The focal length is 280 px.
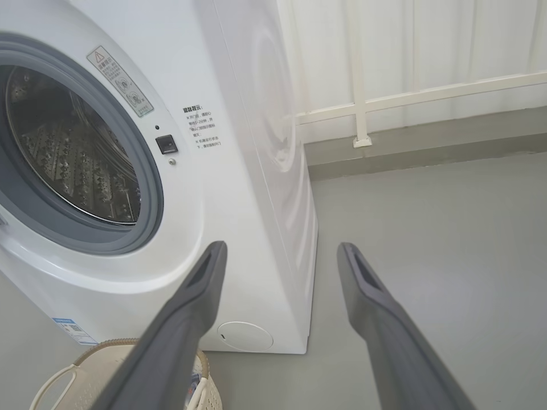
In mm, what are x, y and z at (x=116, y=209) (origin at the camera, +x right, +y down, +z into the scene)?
(-320, 10, 564)

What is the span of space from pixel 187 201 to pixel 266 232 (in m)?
0.121

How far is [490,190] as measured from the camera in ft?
2.821

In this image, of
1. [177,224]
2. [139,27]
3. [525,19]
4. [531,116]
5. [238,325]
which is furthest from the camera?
[531,116]

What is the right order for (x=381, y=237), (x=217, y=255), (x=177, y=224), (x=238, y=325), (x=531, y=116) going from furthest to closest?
(x=531, y=116)
(x=381, y=237)
(x=238, y=325)
(x=177, y=224)
(x=217, y=255)

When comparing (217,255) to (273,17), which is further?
(273,17)

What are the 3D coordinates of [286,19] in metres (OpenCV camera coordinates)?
(0.049, -0.678, 1.059)

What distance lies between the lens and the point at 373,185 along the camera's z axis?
3.492 ft

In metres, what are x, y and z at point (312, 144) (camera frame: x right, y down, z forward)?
(0.185, -0.288, 1.350)

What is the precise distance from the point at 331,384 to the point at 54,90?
0.720m

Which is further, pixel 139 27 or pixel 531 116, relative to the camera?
pixel 531 116

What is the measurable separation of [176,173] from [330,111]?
968 mm

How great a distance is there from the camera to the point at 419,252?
71.7 cm

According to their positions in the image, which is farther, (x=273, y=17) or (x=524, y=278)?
(x=524, y=278)

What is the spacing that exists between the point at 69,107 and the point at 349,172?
0.942 m

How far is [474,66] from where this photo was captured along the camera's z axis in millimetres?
1039

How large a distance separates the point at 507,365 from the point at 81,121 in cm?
88.3

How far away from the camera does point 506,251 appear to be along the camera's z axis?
65.0cm

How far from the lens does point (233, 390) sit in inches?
20.68

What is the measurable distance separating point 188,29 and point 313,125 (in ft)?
3.556

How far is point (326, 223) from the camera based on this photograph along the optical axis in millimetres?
935

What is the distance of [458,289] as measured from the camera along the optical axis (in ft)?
1.953

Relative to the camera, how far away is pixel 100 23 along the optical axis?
27.4 cm
